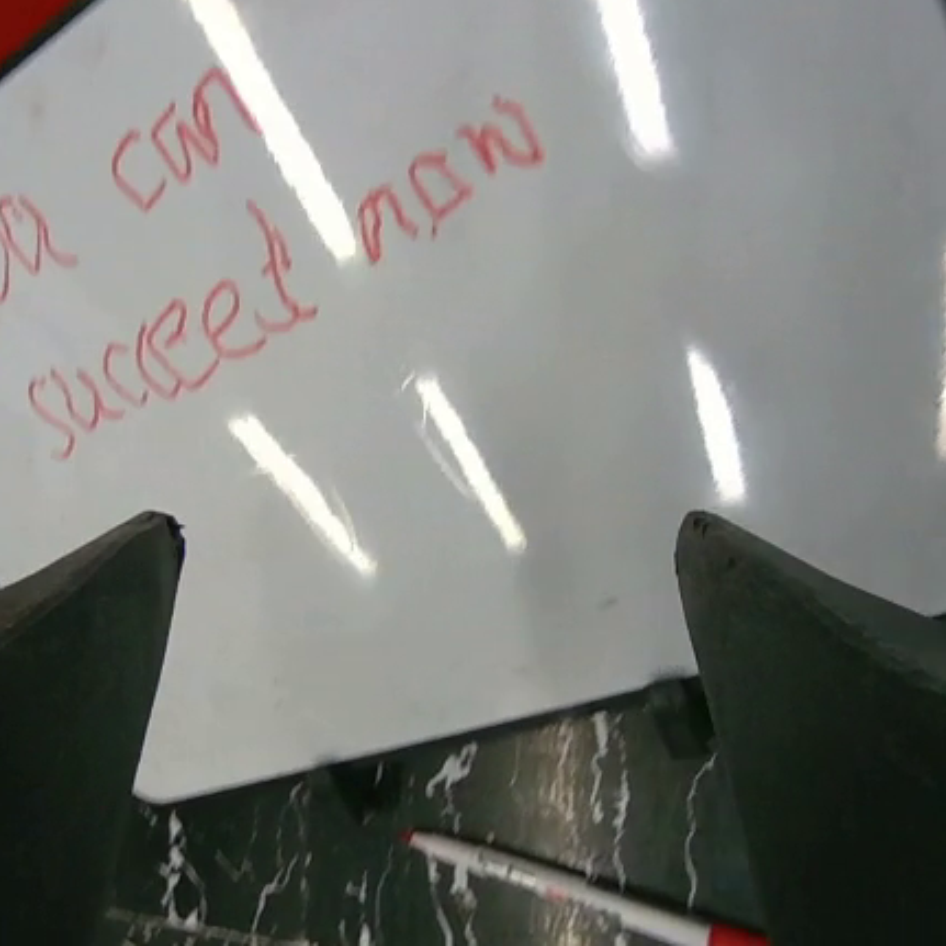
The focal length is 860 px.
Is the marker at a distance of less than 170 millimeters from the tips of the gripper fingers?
no
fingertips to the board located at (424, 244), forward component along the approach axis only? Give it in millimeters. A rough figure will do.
136 millimeters
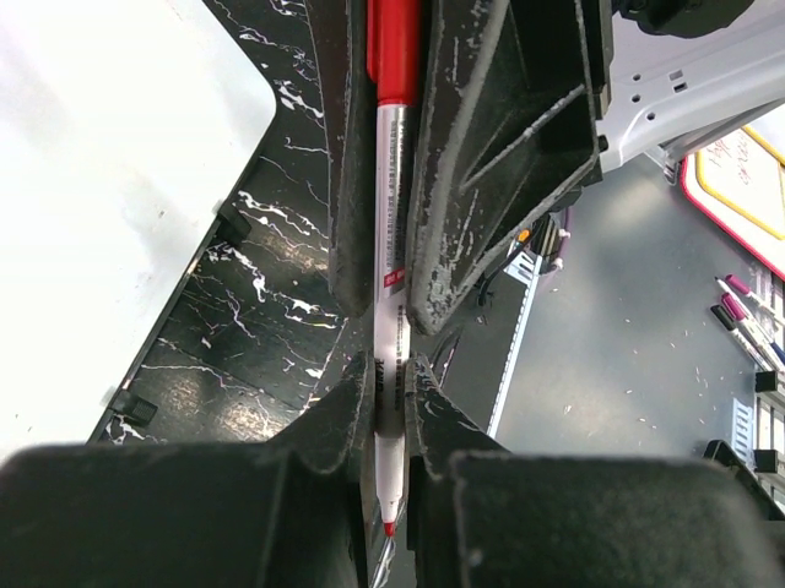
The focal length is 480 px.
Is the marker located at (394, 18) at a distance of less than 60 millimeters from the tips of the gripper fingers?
no
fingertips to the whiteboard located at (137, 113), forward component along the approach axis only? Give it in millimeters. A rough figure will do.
207 millimeters
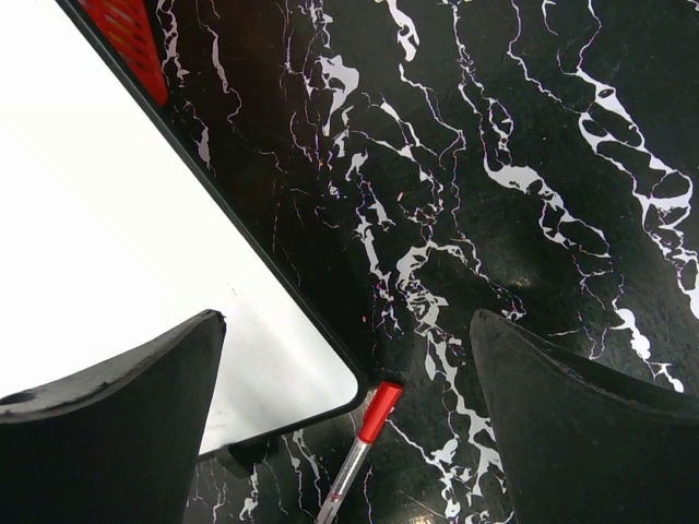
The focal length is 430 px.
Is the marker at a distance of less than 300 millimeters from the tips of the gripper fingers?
yes
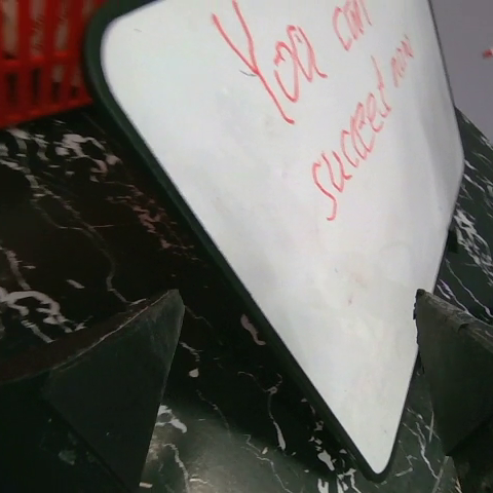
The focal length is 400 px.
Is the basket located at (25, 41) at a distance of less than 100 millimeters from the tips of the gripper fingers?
no
